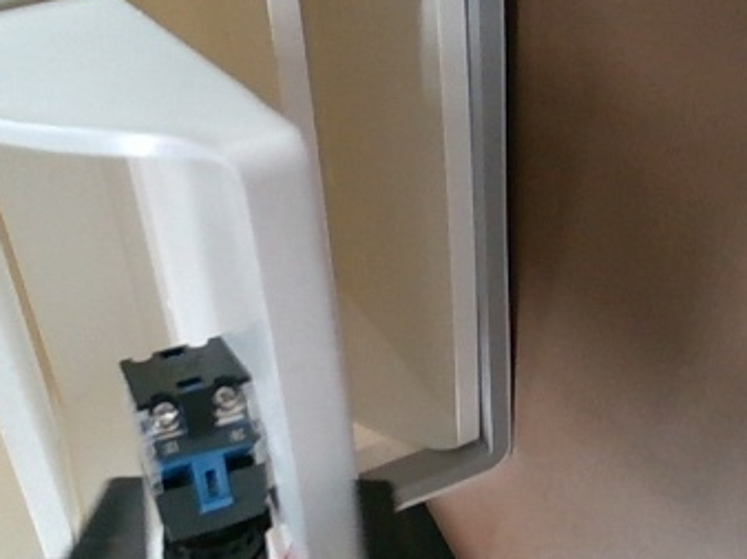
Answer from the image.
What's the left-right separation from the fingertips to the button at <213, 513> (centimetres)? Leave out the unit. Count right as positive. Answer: -1.1
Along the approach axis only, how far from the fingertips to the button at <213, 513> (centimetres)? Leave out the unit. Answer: 4.4
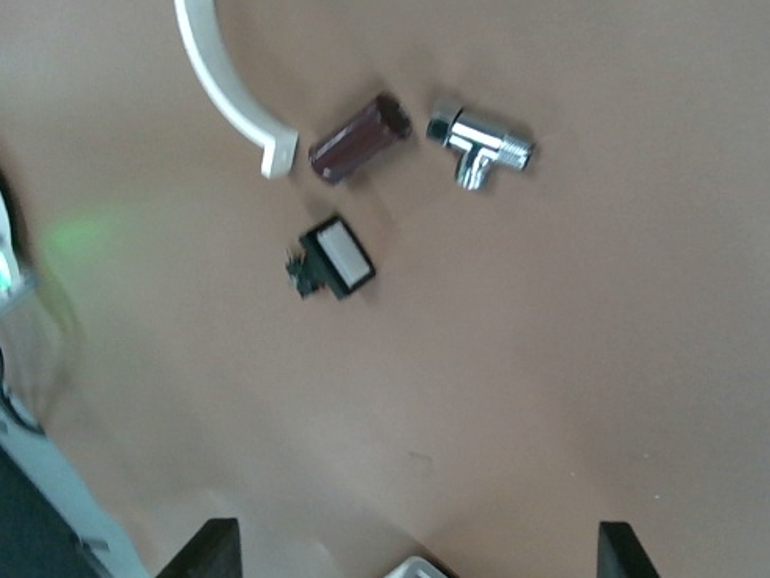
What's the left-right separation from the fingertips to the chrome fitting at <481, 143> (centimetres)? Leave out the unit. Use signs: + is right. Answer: +2.3
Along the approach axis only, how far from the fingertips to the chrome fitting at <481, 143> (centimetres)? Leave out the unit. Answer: 18.1
